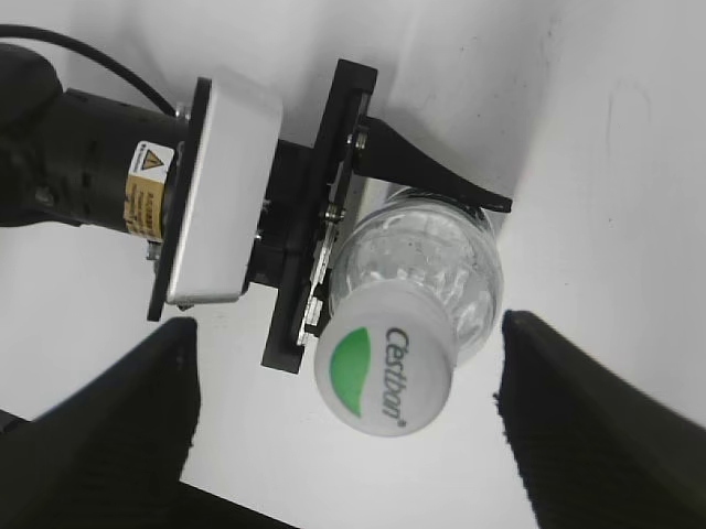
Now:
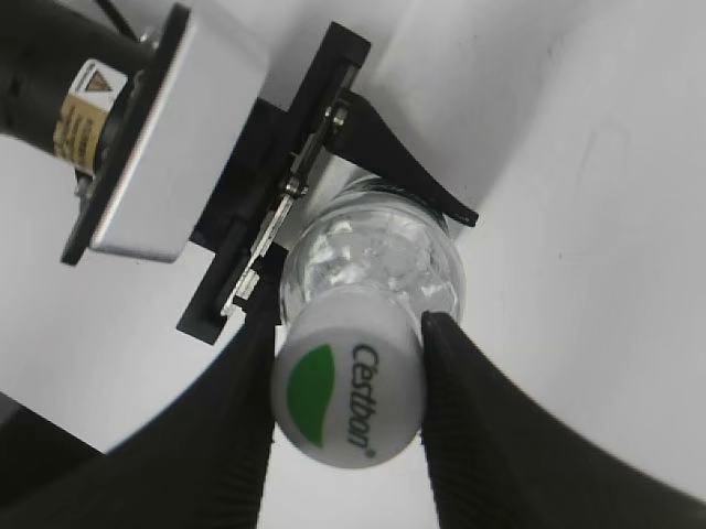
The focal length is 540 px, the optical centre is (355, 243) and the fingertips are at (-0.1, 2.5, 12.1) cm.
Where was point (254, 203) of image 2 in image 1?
[299, 235]
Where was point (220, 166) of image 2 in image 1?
[255, 207]
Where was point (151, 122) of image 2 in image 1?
[195, 183]
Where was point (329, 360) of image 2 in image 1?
[365, 343]
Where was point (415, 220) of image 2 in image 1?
[443, 217]
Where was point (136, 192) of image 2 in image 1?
[194, 244]
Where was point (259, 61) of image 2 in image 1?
[274, 109]
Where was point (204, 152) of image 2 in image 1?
[241, 197]
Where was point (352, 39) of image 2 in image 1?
[359, 70]
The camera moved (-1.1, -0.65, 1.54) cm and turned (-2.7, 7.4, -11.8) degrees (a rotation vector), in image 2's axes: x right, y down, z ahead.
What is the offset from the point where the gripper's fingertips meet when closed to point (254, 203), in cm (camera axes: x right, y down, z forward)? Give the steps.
Same point in image 1: (299, 235)
Lens distortion: small
Without the rotation = (299, 235) rotated by (2.7, -7.4, 11.8) degrees = (233, 190)
Shift in x = 233 − 254 = -21 px
Pixels from centre = 233 − 355 = -122 px
Depth = (focal length × move right − pixels from centre × move ahead) / shift = (540 × (-1.1) − (-122) × 1.54) / (-21) = (-594 − (-187.88)) / (-21) = -406.12 / (-21) = 19.3 cm
Right of the camera = (x − centre x) × depth / focal length = (254 − 355) × 19.3 / 540 = -3.6 cm
Down from the camera = (y − centre y) × depth / focal length = (203 − 243) × 19.3 / 540 = -1.4 cm
From the fingertips = (right, down, depth) − fingertips = (-3.6, -1.4, 19.3) − (-0.1, 2.5, 12.1) = (-3.5, -3.9, 7.2) cm
Would closing now pinch that exact spot? no
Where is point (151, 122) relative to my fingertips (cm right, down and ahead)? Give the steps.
Same point in image 1: (195, 183)
Lens distortion: small
Without the rotation = (195, 183) rotated by (2.7, -7.4, 11.8) degrees = (134, 113)
Shift in x = 134 − 151 = -17 px
Pixels from centre = 134 − 355 = -221 px
Depth = (focal length × move right − pixels from centre × move ahead) / shift = (540 × (-1.1) − (-221) × 1.54) / (-17) = (-594 − (-340.34)) / (-17) = -253.66 / (-17) = 14.9 cm
Right of the camera = (x − centre x) × depth / focal length = (151 − 355) × 14.9 / 540 = -5.6 cm
Down from the camera = (y − centre y) × depth / focal length = (122 − 243) × 14.9 / 540 = -3.3 cm
From the fingertips = (right, down, depth) − fingertips = (-5.6, -3.3, 14.9) − (-0.1, 2.5, 12.1) = (-5.5, -5.8, 2.8) cm
Would closing now pinch that exact spot? no
